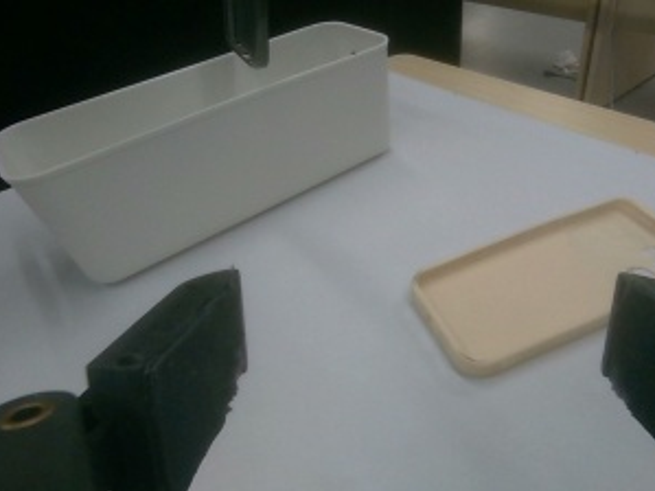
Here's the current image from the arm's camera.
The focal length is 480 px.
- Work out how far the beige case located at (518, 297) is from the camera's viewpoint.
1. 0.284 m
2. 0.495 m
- 1
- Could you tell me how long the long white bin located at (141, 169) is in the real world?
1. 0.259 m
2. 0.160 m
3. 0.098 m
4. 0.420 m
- 1
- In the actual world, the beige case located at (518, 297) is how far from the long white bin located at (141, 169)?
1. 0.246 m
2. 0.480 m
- 1
